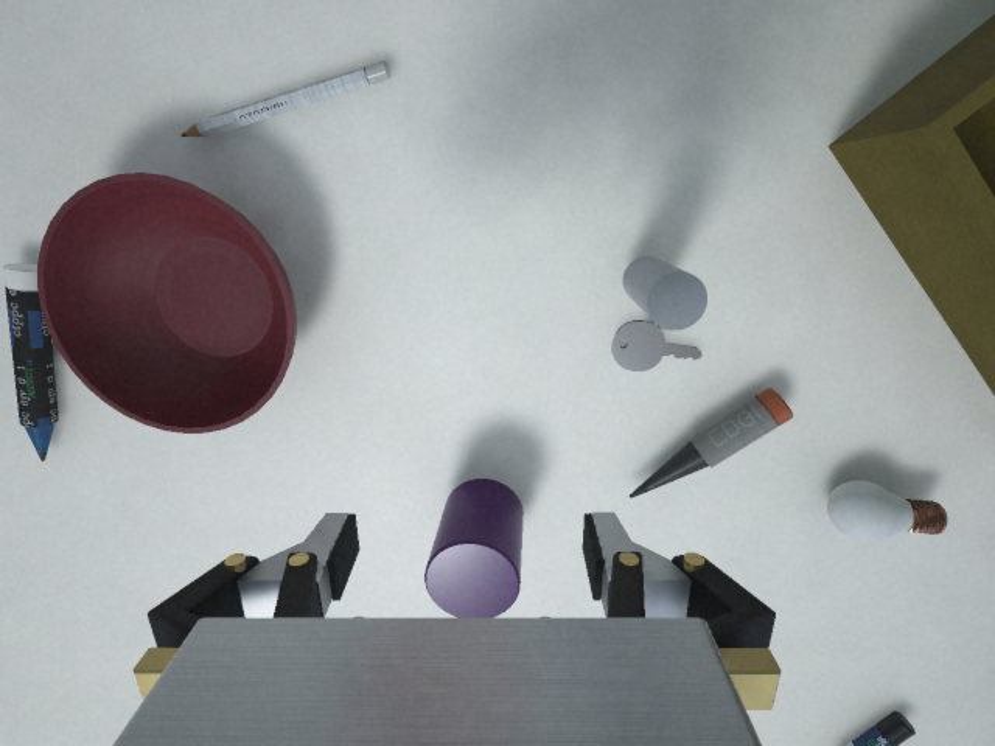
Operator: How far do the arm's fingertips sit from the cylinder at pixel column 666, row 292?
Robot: 11.6 cm
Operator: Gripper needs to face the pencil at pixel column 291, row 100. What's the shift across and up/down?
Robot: 8.7 cm to the left; 12.5 cm up
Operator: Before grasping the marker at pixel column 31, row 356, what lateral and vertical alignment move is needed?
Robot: 24.0 cm to the left; 0.3 cm up
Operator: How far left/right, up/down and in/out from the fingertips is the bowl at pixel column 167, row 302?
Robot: 16.6 cm to the left; 3.1 cm up; 14.7 cm forward
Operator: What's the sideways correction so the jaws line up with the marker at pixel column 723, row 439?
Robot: 11.9 cm to the right
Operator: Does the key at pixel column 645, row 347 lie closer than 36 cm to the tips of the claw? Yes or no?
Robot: yes
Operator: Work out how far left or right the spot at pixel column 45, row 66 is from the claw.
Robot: 20.7 cm to the left
